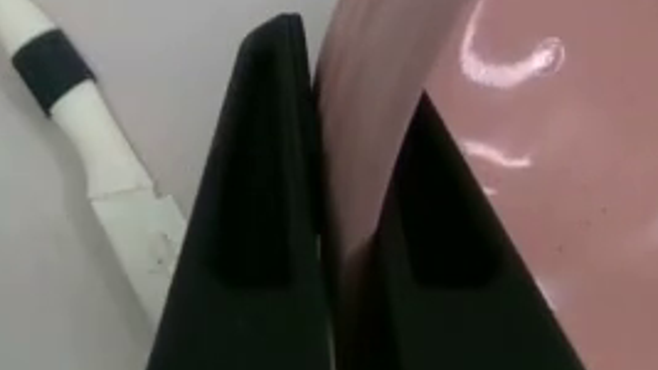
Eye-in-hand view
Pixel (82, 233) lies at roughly 11.5 in from the camera.
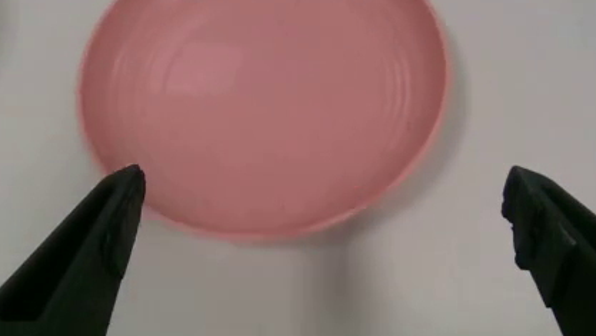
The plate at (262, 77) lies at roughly 9.2 in from the camera.
